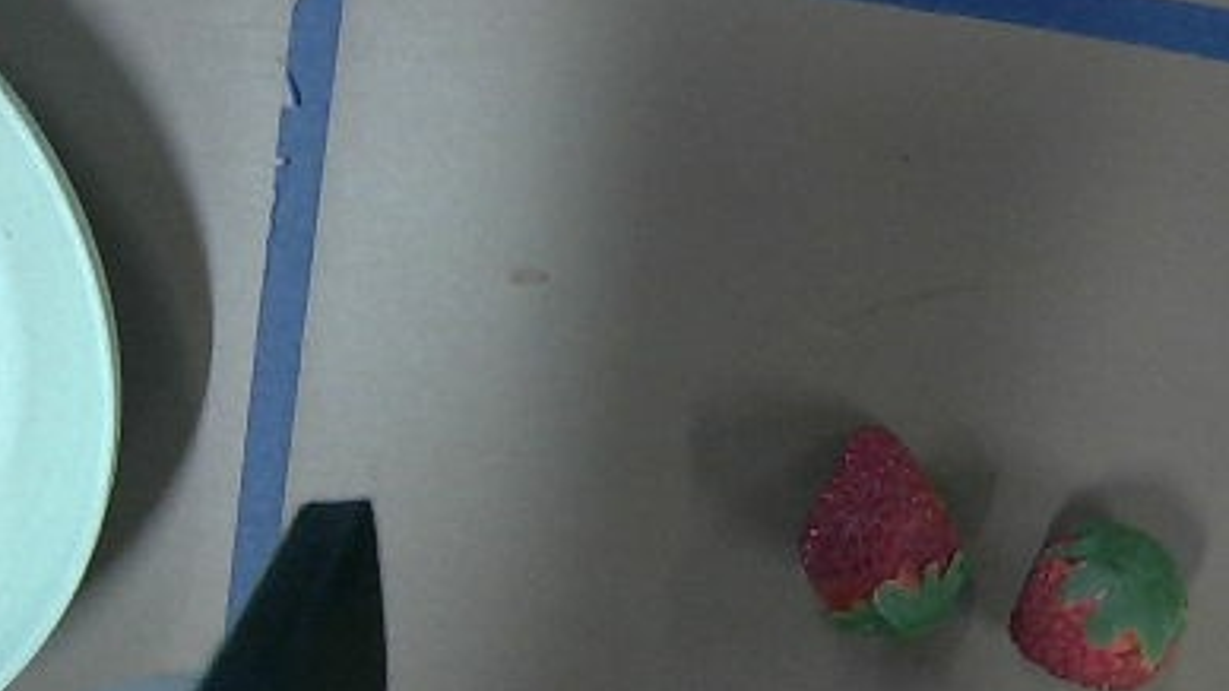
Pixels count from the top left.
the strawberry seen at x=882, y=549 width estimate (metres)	0.029
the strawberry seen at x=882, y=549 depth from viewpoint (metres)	0.279
